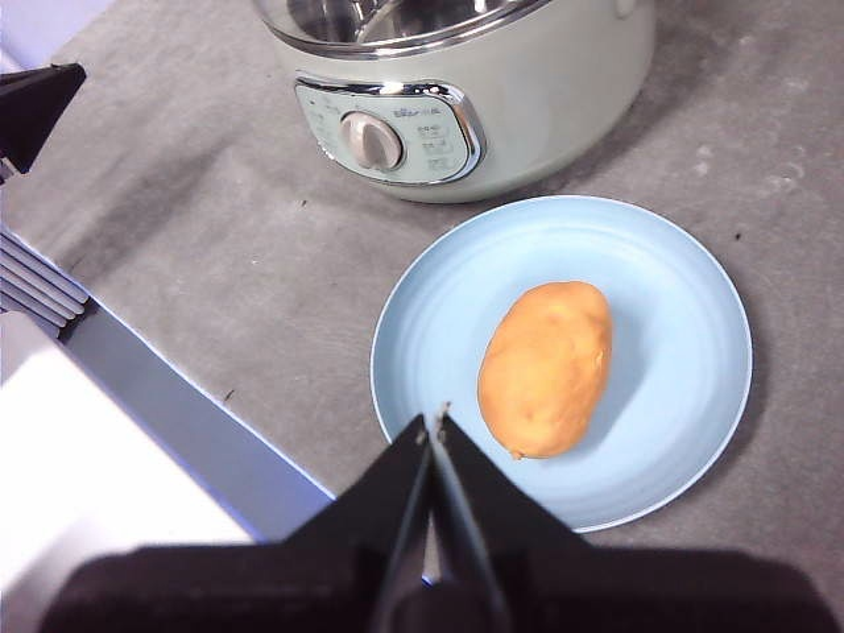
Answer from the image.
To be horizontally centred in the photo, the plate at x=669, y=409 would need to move left.
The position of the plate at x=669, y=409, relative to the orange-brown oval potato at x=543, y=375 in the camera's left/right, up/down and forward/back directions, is 7 centimetres right, 2 centimetres down and 3 centimetres forward.
